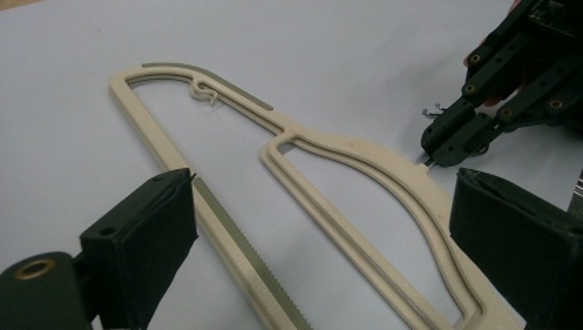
Q: What distance is the spot at pixel <85, 114> from the camera at? Give it in mm. No need to be exact. Just the number.
A: 218
Q: What distance is the spot at pixel <381, 76> from the camera at? Give it in mm. No need to be exact. Just the number.
A: 272
Q: What distance is the grey ribbed strips near <241, 241> from the camera at? Give it in mm. No need to be exact. Just the number.
A: 159
Q: What distance is the spot at pixel <512, 61> from the camera at? Give it in mm. No need to be exact. Just the number.
A: 186
Q: What distance is the spot at pixel <223, 99> from the camera at? Give it in mm. No need to be exact. Just the number.
A: 233
Q: What distance is the spot at pixel <479, 79> from the camera at? Give it in mm. No need to be exact. Just the number.
A: 195
Q: is the spot at pixel <168, 129> nearer to camera compared to the spot at pixel <392, 92>
A: yes
Q: Based on this photo, what's the distance between the grey ribbed strips near <241, 241> and the spot at pixel <168, 129>? Give it in mm. No need to be exact. Just the number.
A: 105
